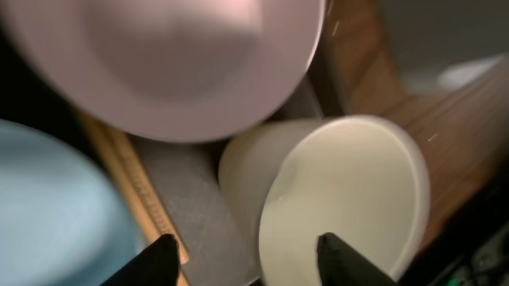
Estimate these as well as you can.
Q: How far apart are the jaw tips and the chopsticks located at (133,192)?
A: 0.086 m, roughly.
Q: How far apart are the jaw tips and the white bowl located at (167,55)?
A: 0.108 m, roughly.
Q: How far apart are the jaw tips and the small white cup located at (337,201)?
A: 0.072 m, roughly.
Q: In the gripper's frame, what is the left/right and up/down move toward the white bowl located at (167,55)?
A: You'd move 0.041 m left and 0.052 m up.
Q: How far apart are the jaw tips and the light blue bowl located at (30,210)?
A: 0.116 m, roughly.
